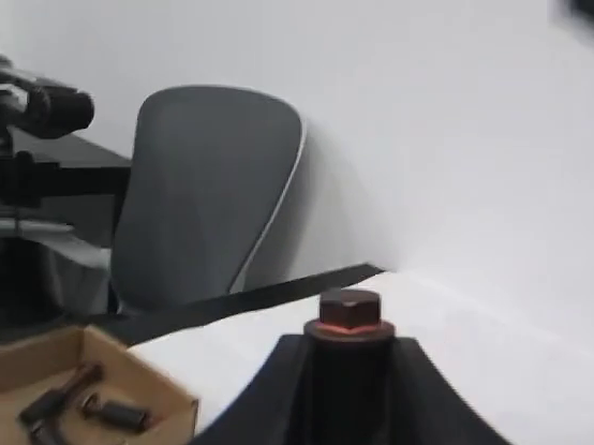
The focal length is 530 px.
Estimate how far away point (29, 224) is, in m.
1.110
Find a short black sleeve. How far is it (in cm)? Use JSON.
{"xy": [343, 430], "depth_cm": 10.7}
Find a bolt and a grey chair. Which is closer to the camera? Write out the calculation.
Bolt: at (349, 311), depth ≈ 11.1 cm
Grey chair: at (207, 193), depth ≈ 100.2 cm
Compare the depths: 11.1 < 100.2
Closer: bolt
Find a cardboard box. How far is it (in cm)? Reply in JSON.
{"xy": [175, 412], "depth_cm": 42.1}
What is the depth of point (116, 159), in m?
1.380
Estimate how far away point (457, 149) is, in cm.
79.1
